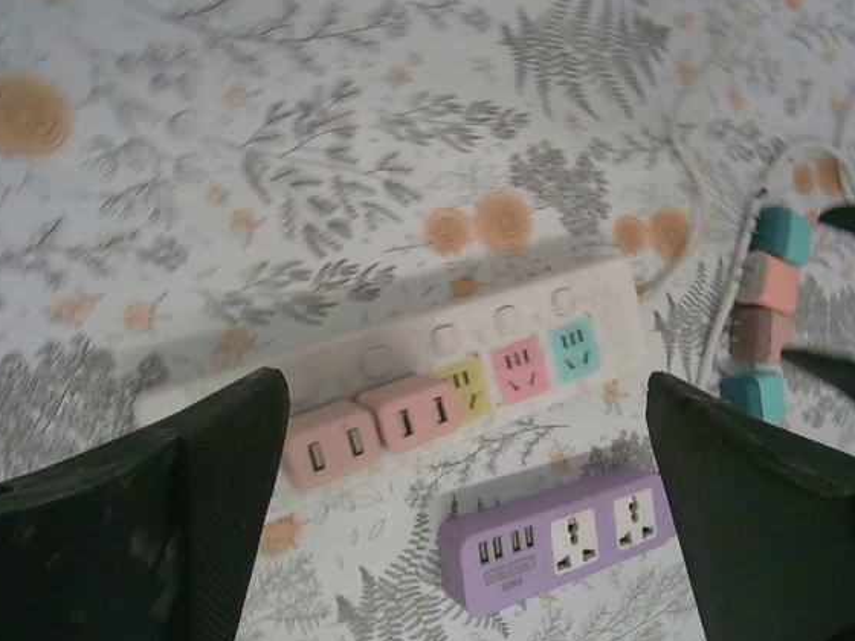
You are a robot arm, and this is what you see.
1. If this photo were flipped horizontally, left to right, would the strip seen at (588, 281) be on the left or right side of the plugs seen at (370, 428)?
Left.
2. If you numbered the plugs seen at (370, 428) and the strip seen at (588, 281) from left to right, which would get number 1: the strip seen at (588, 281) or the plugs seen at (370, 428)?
The plugs.
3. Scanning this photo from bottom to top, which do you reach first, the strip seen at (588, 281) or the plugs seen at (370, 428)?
The plugs.
